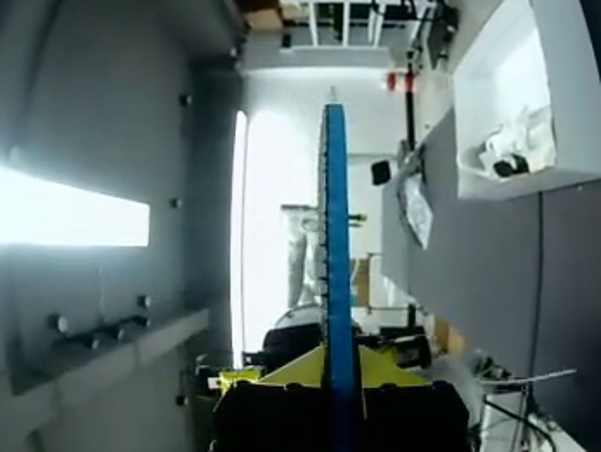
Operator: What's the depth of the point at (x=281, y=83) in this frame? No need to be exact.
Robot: roughly 5.07 m
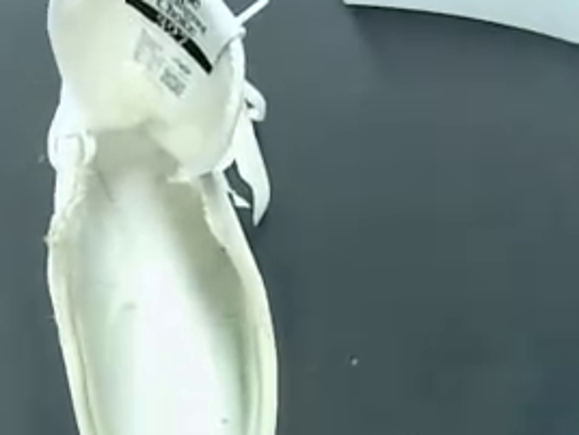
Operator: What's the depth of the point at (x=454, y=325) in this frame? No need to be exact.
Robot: roughly 0.27 m
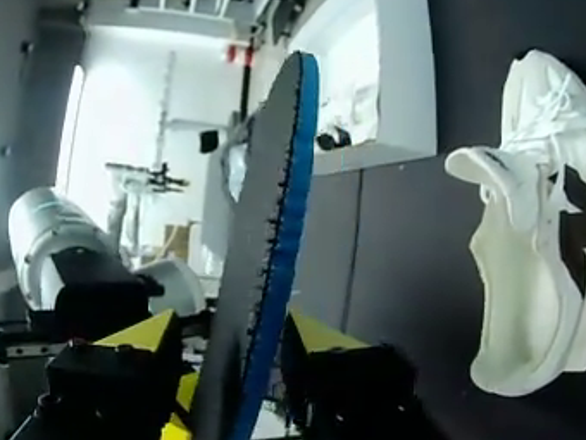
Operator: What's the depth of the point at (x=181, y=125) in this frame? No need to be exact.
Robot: roughly 3.84 m
